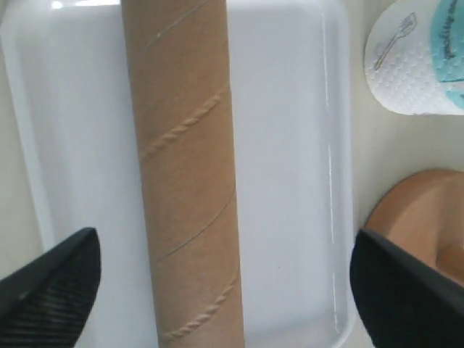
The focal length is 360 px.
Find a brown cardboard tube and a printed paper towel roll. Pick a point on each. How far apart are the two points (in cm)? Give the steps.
Brown cardboard tube: at (185, 167), depth ≈ 16.4 cm
Printed paper towel roll: at (417, 59), depth ≈ 19.8 cm
Difference in the image plane ≈ 13.6 cm
Depth difference = 19.8 - 16.4 = 3.4 cm
Total distance = √(difference in the image plane² + depth difference²) = √(13.6² + 3.4²) = 14.0 cm
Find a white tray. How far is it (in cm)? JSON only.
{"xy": [290, 145], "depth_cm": 24.1}
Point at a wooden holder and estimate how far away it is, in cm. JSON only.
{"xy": [420, 218], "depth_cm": 25.2}
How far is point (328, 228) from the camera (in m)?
0.26
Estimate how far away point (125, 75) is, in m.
0.21
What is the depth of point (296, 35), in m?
0.23
